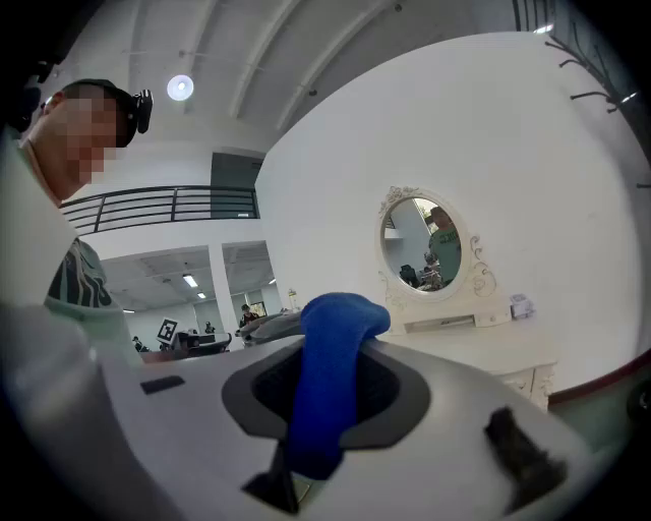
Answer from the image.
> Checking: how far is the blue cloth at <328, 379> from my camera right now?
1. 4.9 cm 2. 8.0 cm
2
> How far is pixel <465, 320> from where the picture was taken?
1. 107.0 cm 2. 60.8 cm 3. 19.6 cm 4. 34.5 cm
2
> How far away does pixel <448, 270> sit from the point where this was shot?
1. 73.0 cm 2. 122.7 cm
1
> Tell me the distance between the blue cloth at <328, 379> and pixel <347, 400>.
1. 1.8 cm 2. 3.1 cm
1
